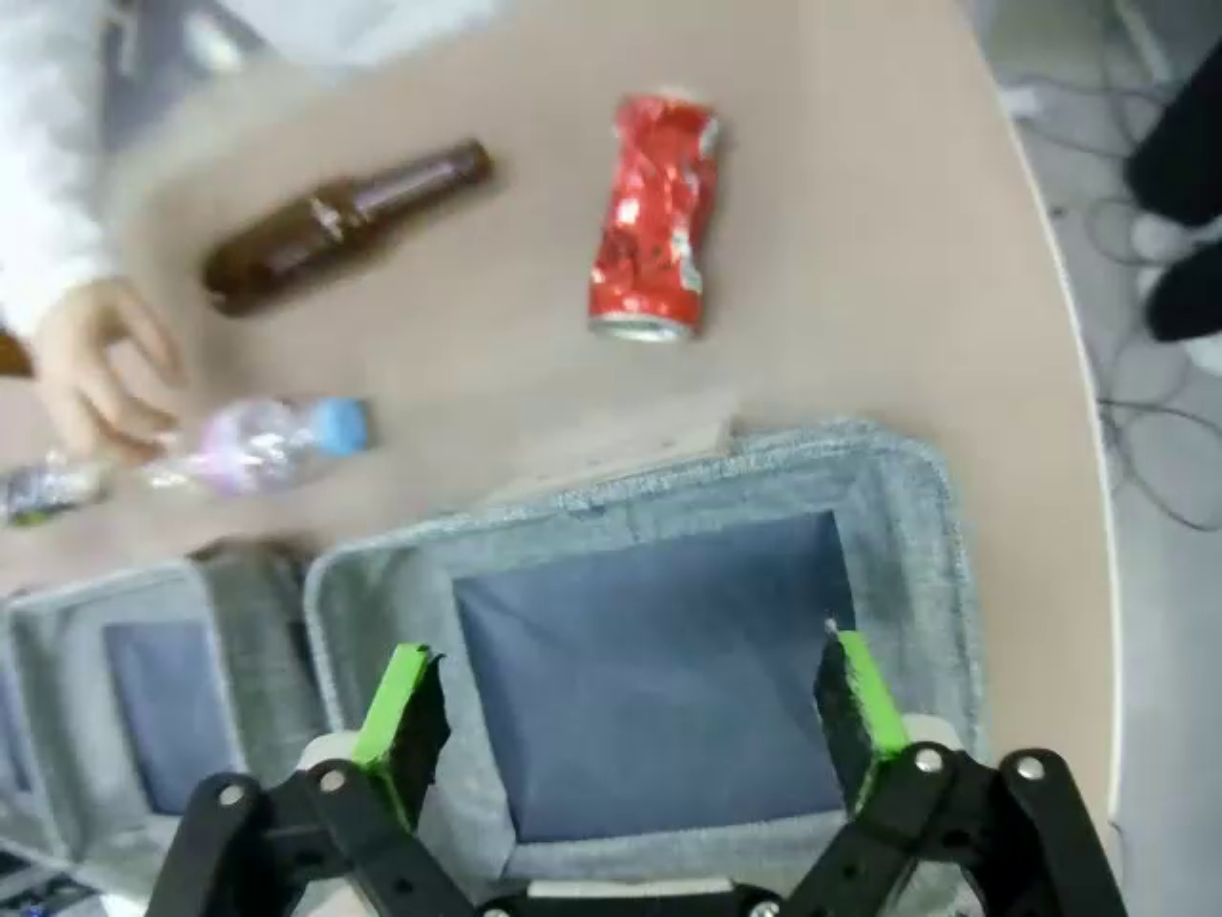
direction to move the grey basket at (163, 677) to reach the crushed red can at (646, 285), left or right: right
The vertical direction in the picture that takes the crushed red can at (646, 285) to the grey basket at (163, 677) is down.
